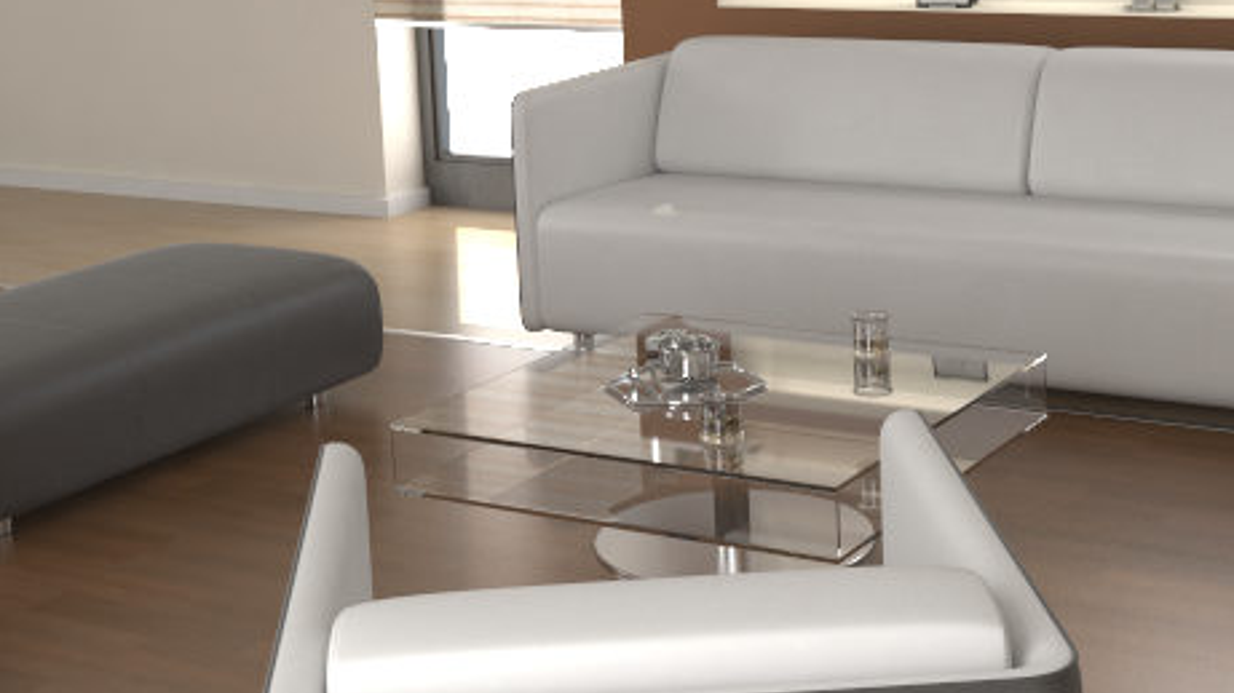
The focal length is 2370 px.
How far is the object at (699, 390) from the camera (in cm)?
446.1
